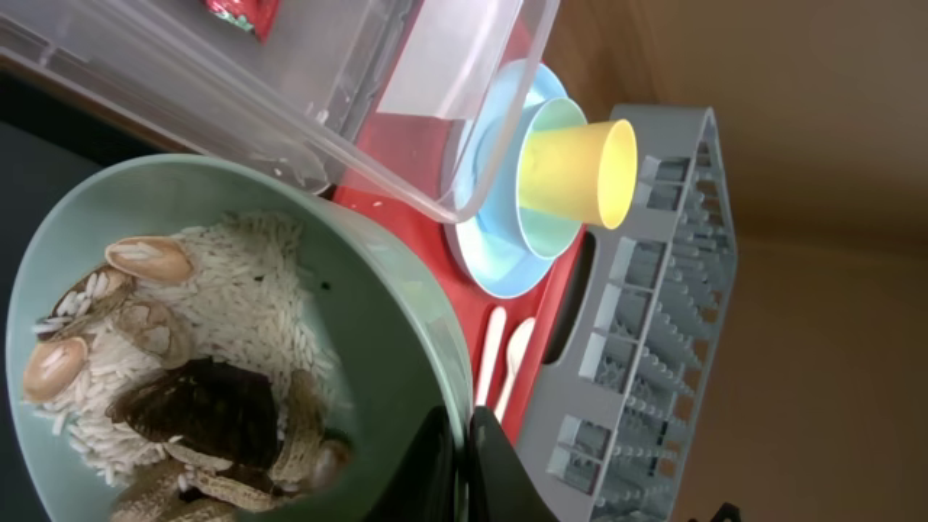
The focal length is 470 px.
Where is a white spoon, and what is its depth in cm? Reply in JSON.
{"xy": [519, 338], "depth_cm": 43.6}
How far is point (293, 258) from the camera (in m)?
0.122
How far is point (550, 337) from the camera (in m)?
0.478
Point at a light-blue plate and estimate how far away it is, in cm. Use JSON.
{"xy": [500, 266], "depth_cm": 39.2}
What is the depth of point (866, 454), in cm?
76.5
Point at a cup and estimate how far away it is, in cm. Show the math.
Pixel: (577, 174)
Edges: (578, 126), (578, 219)
Size in the image = 219 - 126 = 93 px
Physical size ~ 6.4 cm
Distance from the camera = focal length * physical size / size in the image = 470 * 6.4 / 93 = 32.3 cm
